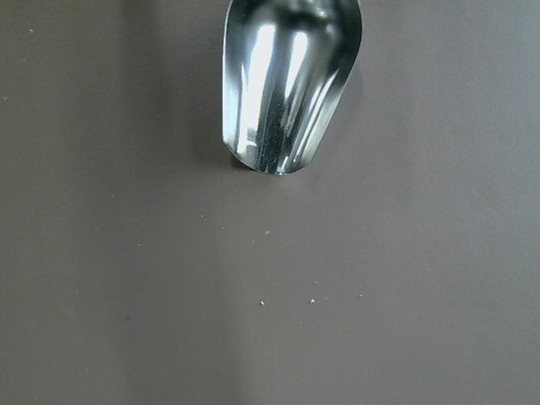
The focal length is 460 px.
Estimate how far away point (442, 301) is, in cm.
36.0
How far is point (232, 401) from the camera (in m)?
0.361
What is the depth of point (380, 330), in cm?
36.0
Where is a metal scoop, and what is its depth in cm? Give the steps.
Location: (290, 50)
Opposite edges: (223, 87), (343, 87)
Span in pixels = 343 − 223 = 120 px
True span ≈ 8.9 cm
Depth = focal length × true span / span in pixels = 460 × 8.9 / 120 = 34.1 cm
